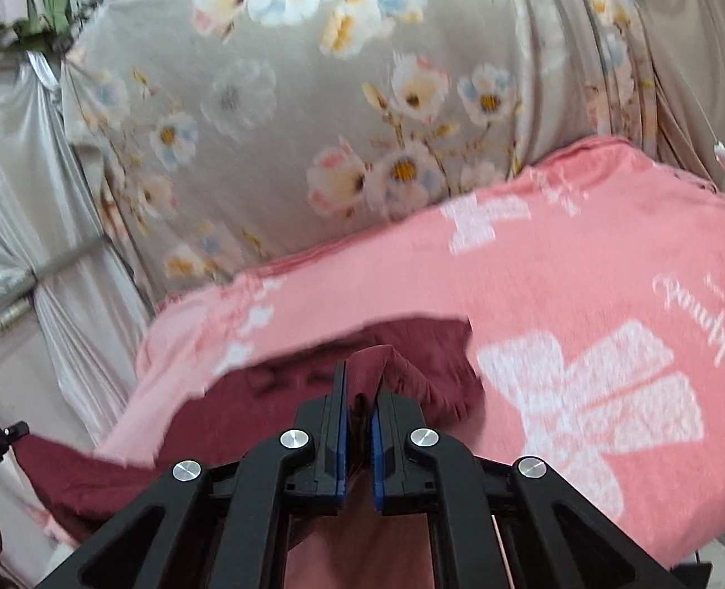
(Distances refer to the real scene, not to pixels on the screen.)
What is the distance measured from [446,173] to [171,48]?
839mm

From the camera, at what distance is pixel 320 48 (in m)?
0.668

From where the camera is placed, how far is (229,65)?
26.53 inches

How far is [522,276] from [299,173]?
60.0 centimetres

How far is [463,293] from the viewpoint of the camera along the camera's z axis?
58.1cm

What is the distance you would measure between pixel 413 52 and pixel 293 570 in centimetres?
98.6

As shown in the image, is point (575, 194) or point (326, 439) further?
point (575, 194)

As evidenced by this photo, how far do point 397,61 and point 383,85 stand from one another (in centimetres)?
7.5

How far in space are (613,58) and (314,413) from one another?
3.396 feet

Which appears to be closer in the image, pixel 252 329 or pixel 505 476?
pixel 505 476

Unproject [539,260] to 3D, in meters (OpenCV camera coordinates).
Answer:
(0.310, -0.057, 0.551)

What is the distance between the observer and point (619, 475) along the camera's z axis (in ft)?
0.682

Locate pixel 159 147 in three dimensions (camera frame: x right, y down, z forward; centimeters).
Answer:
(-57.6, -41.2, 79.9)

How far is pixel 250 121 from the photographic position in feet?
2.496

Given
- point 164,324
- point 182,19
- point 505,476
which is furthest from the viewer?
point 164,324

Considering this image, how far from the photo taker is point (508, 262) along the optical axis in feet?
1.949

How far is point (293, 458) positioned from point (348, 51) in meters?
0.863

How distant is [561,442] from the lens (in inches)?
10.72

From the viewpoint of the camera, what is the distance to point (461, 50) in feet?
2.238

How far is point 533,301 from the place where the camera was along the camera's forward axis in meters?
0.472

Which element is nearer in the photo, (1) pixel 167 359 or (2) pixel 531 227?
(2) pixel 531 227

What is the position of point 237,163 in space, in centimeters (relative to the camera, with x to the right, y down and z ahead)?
(-33.0, -34.4, 82.9)

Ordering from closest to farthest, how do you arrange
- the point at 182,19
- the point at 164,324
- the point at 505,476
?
the point at 505,476 → the point at 182,19 → the point at 164,324
